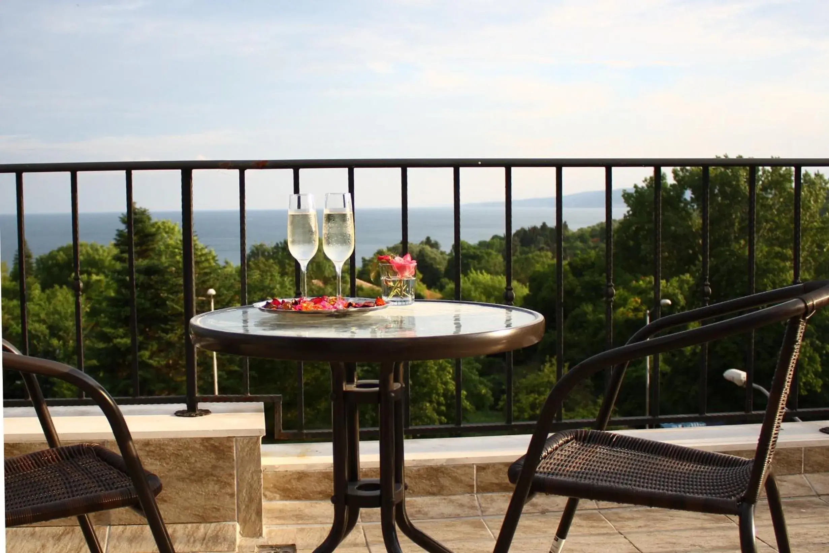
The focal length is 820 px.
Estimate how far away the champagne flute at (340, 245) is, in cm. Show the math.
Endpoints: (338, 192), (338, 297)
Physical span ≈ 22.5 cm
Span in the image = 297 - 192 = 105 px
Distance = focal length * physical span / span in the image = 820 * 22.5 / 105 = 175.7 cm
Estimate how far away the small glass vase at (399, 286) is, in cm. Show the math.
Endpoints: (391, 264), (391, 304)
Physical span ≈ 9.3 cm
Span in the image = 304 - 264 = 40 px
Distance = focal length * physical span / span in the image = 820 * 9.3 / 40 = 190.7 cm
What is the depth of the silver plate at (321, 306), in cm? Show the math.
Endpoints: (253, 303), (386, 308)
Physical span ≈ 27.6 cm
Span in the image = sqrt((386 - 253)^2 + (308 - 303)^2) = 133 px
Distance = focal length * physical span / span in the image = 820 * 27.6 / 133 = 170.2 cm
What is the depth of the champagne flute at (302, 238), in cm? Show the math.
Endpoints: (302, 193), (302, 296)
Physical span ≈ 22.5 cm
Span in the image = 296 - 193 = 103 px
Distance = focal length * physical span / span in the image = 820 * 22.5 / 103 = 179.1 cm
